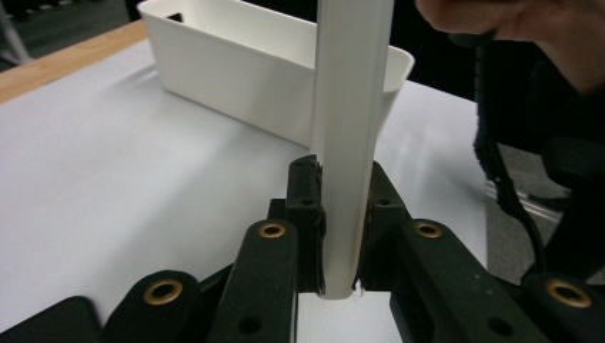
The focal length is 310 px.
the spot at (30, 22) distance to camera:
1767 millimeters
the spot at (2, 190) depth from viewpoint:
253 millimeters
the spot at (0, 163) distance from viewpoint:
272 millimeters
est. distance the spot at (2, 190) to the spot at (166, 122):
147 millimeters
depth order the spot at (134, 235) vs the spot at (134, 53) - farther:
the spot at (134, 53)
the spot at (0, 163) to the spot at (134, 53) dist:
229 millimeters
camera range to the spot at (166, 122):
339 millimeters
